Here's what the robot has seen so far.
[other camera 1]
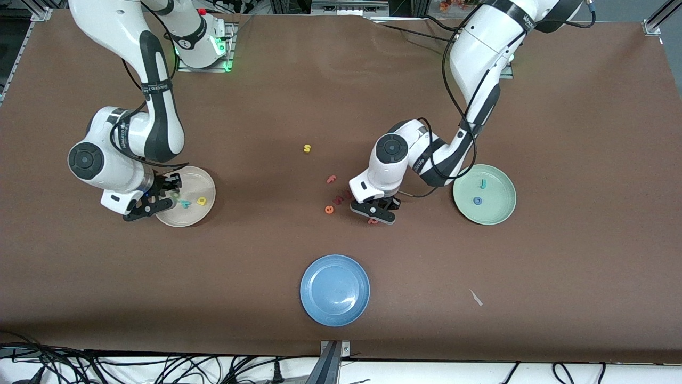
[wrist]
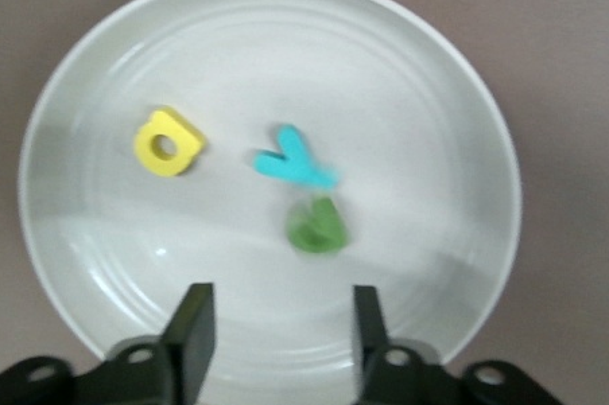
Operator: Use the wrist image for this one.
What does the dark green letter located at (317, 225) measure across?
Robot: 0.025 meters wide.
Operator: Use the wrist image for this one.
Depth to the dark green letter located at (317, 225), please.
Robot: Looks like 0.229 meters.
